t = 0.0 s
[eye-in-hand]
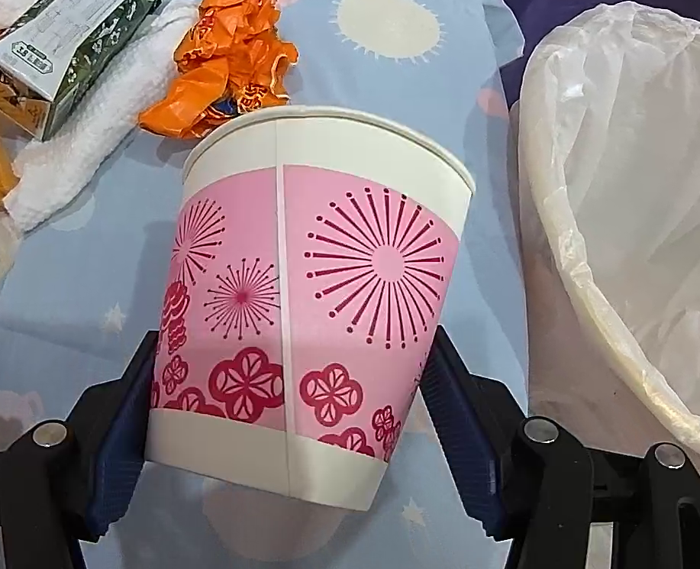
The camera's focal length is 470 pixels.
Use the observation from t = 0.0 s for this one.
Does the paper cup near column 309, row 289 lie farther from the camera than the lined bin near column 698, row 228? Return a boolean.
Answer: false
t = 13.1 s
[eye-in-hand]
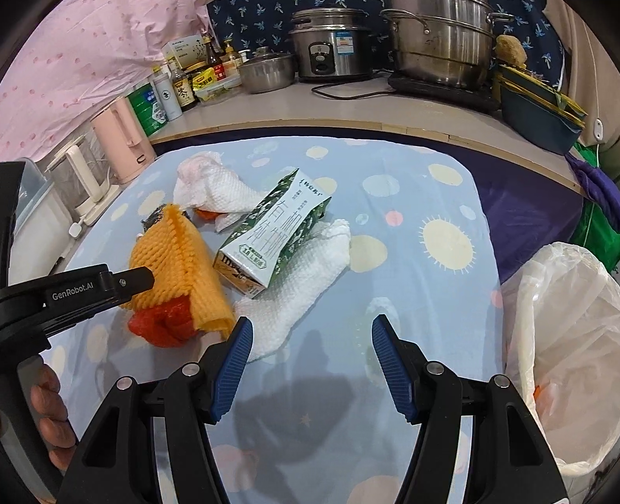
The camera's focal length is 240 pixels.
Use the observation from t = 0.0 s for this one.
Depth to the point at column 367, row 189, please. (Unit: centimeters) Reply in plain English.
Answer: The estimated depth of the point at column 367, row 189 from the camera is 9.8 cm.
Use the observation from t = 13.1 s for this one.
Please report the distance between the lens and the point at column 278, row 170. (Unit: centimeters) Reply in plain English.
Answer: The distance between the lens and the point at column 278, row 170 is 33.0 cm.
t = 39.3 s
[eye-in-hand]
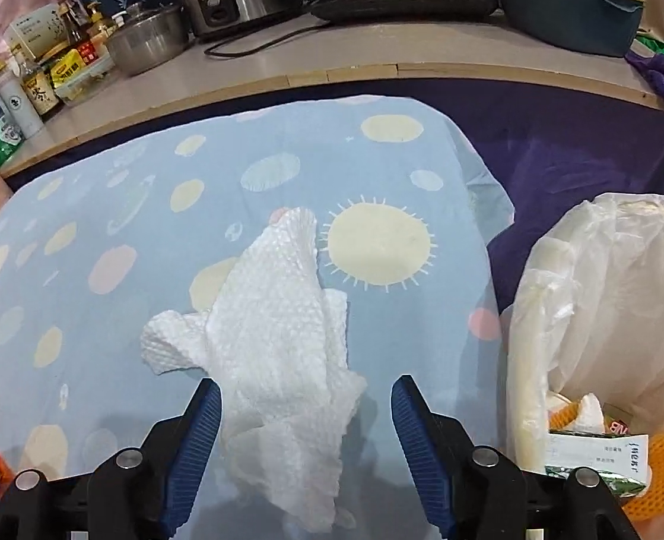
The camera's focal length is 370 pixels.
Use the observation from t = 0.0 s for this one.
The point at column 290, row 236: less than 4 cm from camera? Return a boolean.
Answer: false
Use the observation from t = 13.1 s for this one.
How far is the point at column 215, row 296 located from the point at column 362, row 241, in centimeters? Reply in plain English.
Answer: Measured in 3D, the distance from the point at column 215, row 296 to the point at column 362, row 241 is 14.5 cm.
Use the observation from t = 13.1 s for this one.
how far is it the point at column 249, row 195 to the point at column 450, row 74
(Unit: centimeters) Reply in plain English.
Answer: The actual distance between the point at column 249, row 195 and the point at column 450, row 74 is close to 53.8 cm.
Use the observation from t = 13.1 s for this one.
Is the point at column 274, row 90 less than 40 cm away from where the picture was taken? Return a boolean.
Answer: false
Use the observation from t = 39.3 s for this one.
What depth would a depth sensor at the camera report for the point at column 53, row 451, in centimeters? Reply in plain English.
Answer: The point at column 53, row 451 has a depth from the camera of 14.7 cm.
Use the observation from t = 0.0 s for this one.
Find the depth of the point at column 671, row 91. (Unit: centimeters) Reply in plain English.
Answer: The point at column 671, row 91 lies at roughly 23.7 cm from the camera.
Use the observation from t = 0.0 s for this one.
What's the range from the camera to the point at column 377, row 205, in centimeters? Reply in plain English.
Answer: The distance from the camera to the point at column 377, row 205 is 9.8 cm.
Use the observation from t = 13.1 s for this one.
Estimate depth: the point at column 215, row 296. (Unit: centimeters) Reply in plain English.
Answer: Seen from the camera, the point at column 215, row 296 lies at a depth of 16.2 cm.
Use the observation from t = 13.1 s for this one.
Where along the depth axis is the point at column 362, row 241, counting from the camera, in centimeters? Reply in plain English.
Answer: The photo places the point at column 362, row 241 at a depth of 23.3 cm.
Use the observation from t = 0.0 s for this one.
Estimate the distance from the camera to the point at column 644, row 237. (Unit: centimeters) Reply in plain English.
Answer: The range from the camera to the point at column 644, row 237 is 34.3 cm.
